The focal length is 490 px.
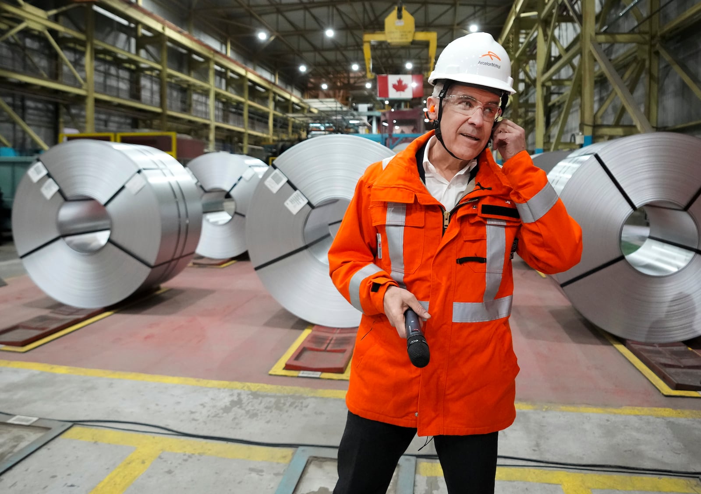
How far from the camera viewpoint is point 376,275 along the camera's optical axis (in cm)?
133

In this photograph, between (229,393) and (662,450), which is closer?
(662,450)

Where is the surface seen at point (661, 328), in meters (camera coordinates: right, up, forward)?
(2.26, -0.59, 3.56)

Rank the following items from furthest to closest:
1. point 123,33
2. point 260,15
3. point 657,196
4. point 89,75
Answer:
point 260,15 → point 123,33 → point 89,75 → point 657,196

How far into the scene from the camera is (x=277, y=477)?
2.12 metres

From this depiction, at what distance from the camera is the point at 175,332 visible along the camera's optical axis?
3.95 m

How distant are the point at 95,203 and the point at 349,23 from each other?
1494 cm

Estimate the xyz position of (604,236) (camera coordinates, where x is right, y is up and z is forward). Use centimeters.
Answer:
(184, 7, 357)

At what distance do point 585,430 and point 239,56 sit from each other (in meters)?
22.2

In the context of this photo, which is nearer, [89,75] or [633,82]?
[633,82]

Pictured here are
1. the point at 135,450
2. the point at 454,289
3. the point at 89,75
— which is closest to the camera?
the point at 454,289

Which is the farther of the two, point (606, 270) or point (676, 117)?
point (676, 117)

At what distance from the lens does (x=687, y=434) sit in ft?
8.05

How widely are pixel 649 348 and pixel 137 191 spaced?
4215 mm

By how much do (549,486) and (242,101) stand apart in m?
21.1

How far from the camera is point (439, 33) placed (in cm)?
1831

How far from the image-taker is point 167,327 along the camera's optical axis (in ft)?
13.3

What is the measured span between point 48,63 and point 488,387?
14253 millimetres

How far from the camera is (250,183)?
675 cm

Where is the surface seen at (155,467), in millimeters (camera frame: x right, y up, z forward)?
(-865, -981, 2178)

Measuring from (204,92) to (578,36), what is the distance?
14330 millimetres

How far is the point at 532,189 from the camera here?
1.32 meters

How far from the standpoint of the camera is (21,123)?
11.0m
